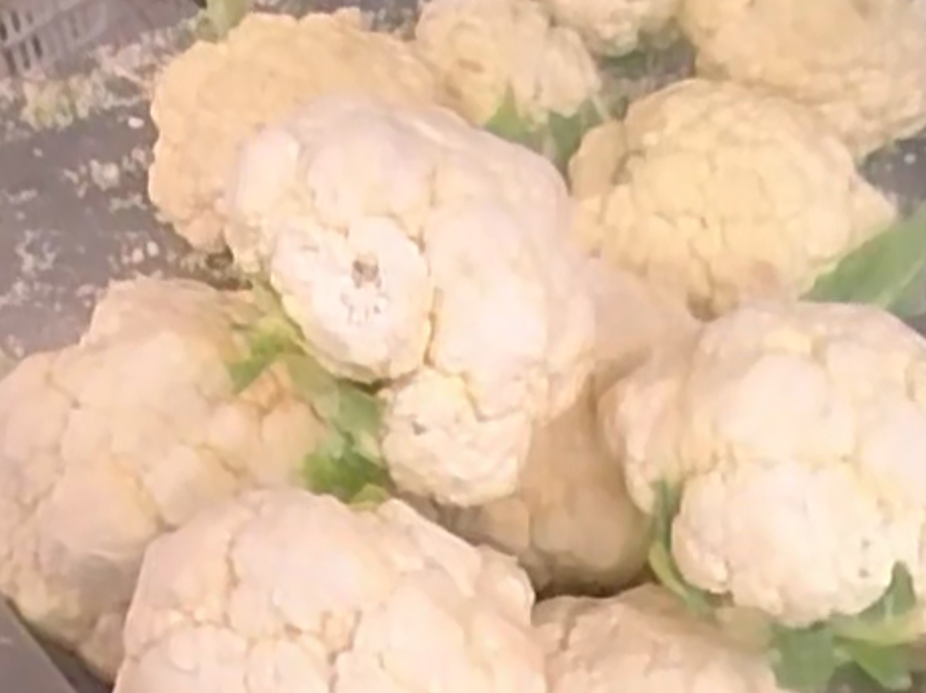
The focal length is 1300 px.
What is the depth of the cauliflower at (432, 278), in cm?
49.0
